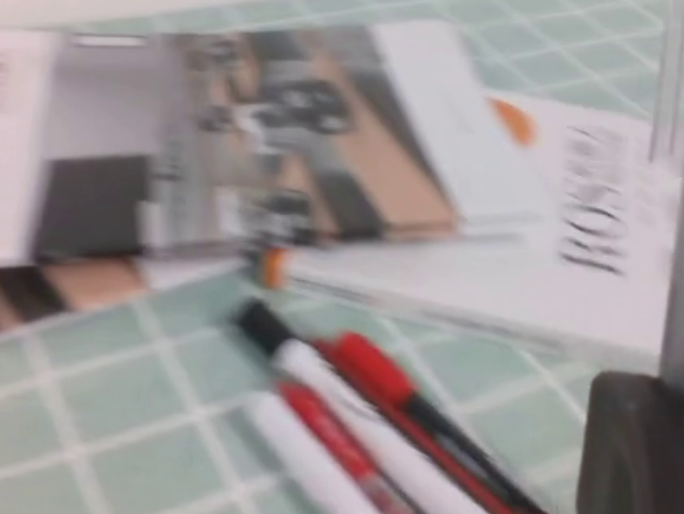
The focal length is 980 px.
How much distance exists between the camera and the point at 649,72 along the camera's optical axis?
0.64 meters

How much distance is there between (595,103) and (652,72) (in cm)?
6.5

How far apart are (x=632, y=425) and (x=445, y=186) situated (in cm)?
37.1

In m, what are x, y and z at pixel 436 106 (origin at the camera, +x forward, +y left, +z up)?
(0.525, -0.050, 0.080)

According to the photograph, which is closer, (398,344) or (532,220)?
(398,344)

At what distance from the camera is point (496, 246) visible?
1.506 feet

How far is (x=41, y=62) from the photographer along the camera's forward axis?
547mm

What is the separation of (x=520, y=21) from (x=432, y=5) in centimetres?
6.1

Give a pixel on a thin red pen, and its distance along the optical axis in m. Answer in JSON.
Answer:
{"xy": [458, 454], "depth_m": 0.374}

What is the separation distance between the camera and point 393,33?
1.946ft

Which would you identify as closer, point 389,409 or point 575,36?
point 389,409

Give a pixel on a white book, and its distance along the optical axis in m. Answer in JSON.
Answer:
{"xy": [572, 231], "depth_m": 0.471}

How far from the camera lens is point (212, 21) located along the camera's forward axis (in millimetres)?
628

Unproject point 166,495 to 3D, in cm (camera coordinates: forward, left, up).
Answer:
(35.6, 6.3, -8.6)

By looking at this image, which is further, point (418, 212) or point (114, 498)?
point (418, 212)

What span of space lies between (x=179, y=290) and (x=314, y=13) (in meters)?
0.28

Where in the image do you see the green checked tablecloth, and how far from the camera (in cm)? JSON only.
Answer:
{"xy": [21, 443], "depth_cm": 36.5}

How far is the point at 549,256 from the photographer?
17.96 inches

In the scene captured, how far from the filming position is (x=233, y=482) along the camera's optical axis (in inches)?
14.33

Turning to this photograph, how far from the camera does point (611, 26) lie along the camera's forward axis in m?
0.69
